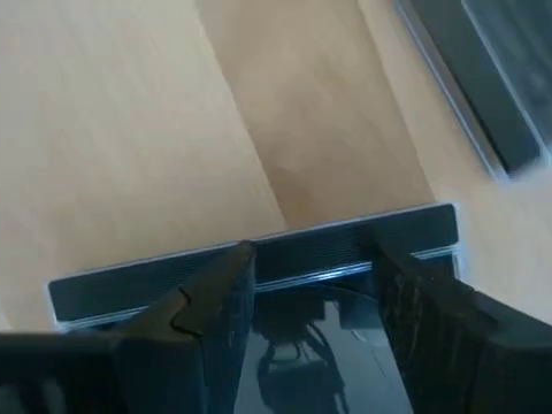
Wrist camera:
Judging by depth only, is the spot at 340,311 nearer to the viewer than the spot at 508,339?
no
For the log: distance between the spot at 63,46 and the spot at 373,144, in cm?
about 10.0 cm
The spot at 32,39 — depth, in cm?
about 11.3 cm
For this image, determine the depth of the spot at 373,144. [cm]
about 12.0 cm
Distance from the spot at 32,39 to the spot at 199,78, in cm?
about 5.2 cm
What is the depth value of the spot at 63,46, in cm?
about 11.4 cm
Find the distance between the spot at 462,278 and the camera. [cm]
about 11.7 cm
